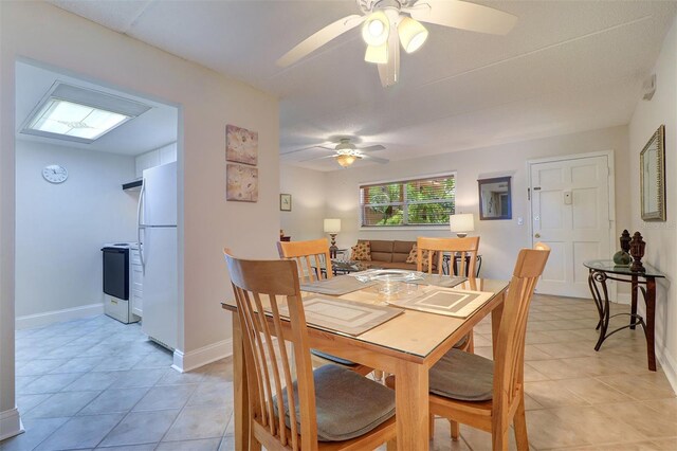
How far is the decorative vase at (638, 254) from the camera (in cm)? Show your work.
Opposite edges: (638, 231), (638, 272)
Actual size ~ 31.0 cm
Apparent size = 272 - 231 = 41 px
Focal length ~ 290 px
Depth = focal length * actual size / apparent size = 290 * 31.0 / 41 = 219.3 cm
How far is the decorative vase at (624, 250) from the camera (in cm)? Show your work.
Opposite edges: (624, 229), (625, 265)
Actual size ~ 32.4 cm
Apparent size = sqrt((625 - 624)**2 + (265 - 229)**2) = 36 px
Depth = focal length * actual size / apparent size = 290 * 32.4 / 36 = 261.0 cm
